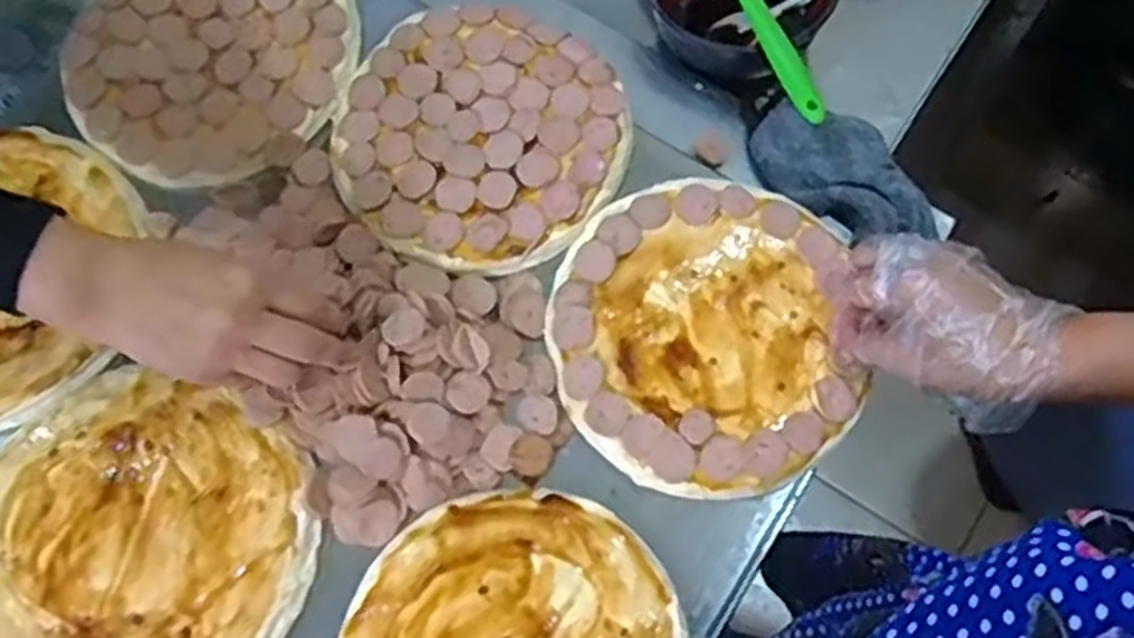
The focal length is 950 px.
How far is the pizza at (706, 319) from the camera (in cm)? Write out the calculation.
Endpoints: (557, 375), (869, 375)
Physical size ≈ 19.3 cm
Size in the image = 869 - 557 = 312 px
Distance from the camera = focal length * physical size / size in the image = 950 * 19.3 / 312 = 58.8 cm
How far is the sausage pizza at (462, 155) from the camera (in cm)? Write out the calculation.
Endpoints: (329, 142), (634, 142)
Physical size ≈ 20.6 cm
Size in the image = 634 - 329 = 305 px
Distance from the camera = focal length * physical size / size in the image = 950 * 20.6 / 305 = 64.2 cm
